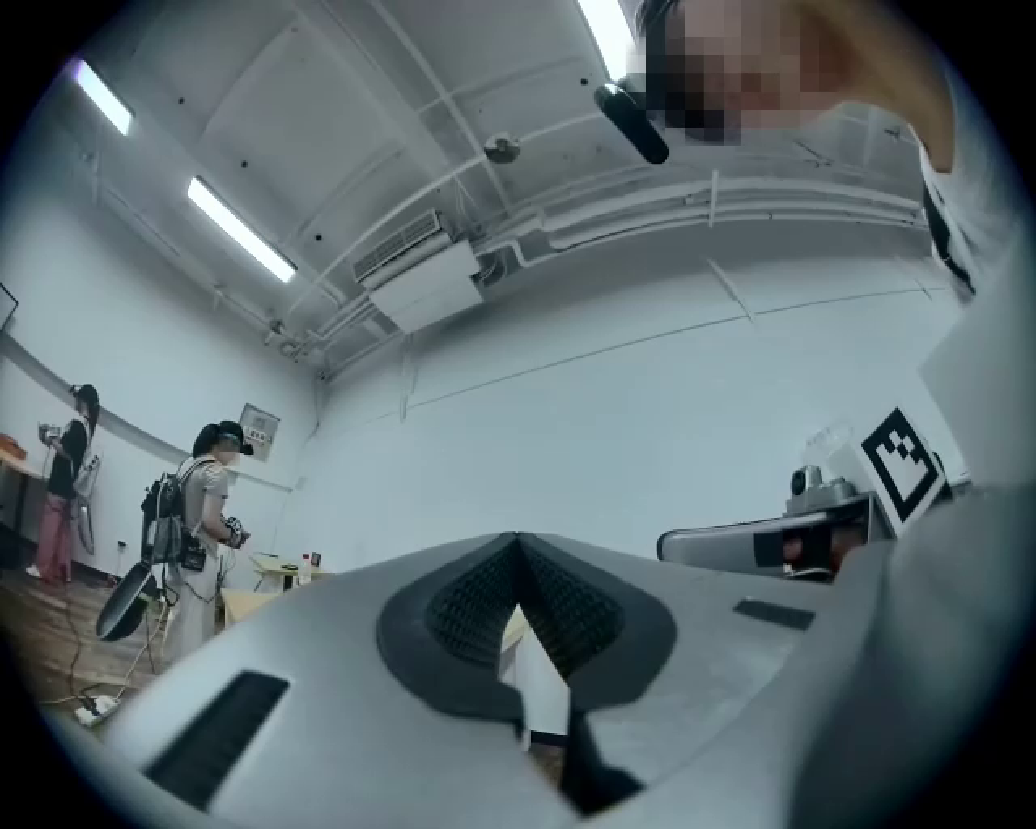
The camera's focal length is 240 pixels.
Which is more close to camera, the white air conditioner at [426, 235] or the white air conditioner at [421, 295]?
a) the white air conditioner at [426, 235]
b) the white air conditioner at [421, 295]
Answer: a) the white air conditioner at [426, 235]
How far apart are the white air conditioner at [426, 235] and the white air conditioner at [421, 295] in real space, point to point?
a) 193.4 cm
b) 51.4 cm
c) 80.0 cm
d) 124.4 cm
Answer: b) 51.4 cm
